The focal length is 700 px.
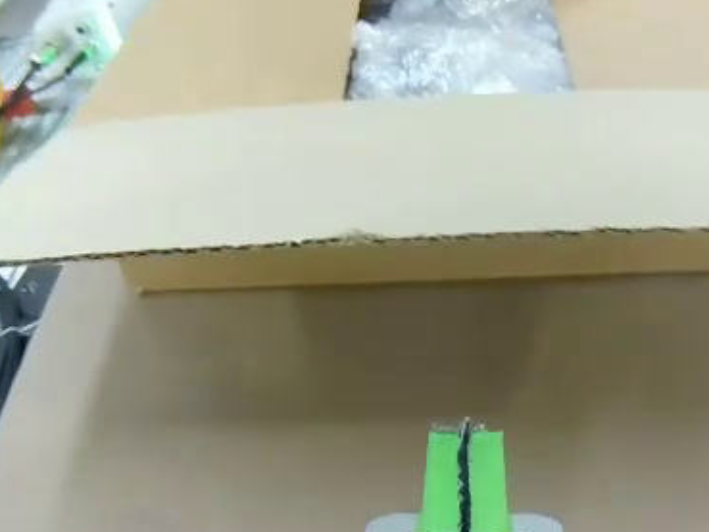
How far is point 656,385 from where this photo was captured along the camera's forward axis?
0.277m

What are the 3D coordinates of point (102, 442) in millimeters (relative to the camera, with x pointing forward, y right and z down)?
(323, -124, 85)

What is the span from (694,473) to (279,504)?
0.559 ft

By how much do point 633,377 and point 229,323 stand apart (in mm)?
199

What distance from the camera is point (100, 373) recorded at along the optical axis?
353 millimetres

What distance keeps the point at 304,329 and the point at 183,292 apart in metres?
0.080

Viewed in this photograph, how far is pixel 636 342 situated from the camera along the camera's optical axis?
29.4 centimetres

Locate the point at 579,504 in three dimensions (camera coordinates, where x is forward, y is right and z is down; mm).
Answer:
(251, 86, 92)

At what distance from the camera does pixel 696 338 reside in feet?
0.943

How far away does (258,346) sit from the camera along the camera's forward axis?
342mm

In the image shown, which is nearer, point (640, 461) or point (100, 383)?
point (640, 461)

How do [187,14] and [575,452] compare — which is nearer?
[575,452]

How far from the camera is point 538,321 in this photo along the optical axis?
1.034 feet

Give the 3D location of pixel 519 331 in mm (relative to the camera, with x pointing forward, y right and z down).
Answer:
(314, 75, 30)

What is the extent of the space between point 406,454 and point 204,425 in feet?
0.319

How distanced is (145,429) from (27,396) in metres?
0.084

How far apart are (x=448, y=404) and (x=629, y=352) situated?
8.4 cm

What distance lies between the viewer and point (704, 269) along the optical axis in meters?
0.312

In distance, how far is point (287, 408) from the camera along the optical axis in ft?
1.029

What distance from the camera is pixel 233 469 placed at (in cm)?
29.8
